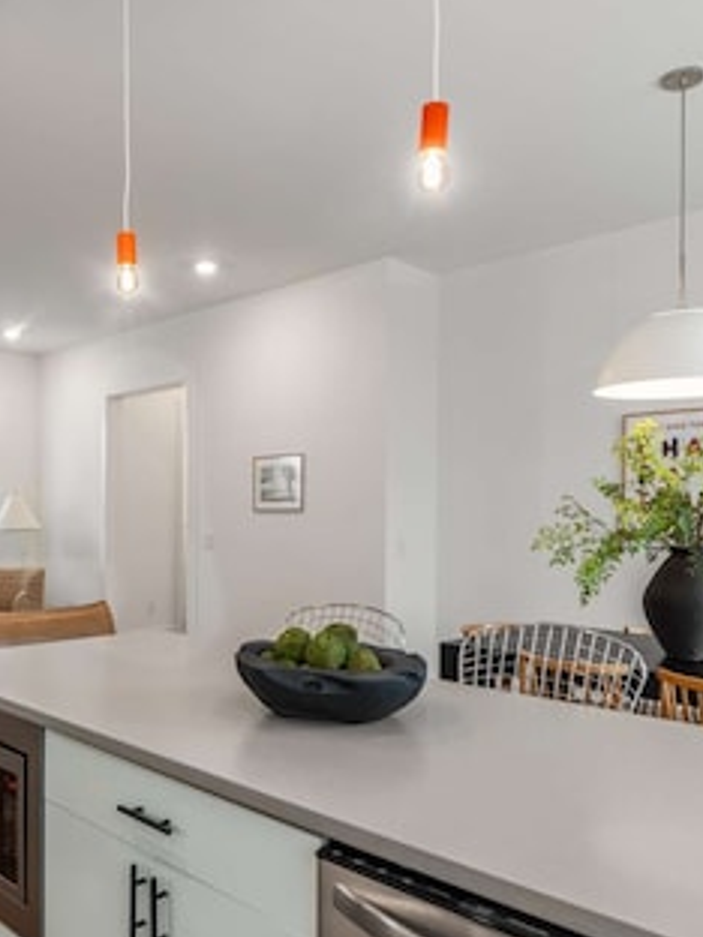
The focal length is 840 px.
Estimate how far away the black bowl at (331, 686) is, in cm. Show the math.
Edge pixels: (234, 669), (426, 680)
Physical size: about 35.0 cm
Size in the image = sqrt((426 - 234)^2 + (680 - 669)^2) = 192 px
Distance = focal length * physical size / size in the image = 840 * 35.0 / 192 = 153.1 cm
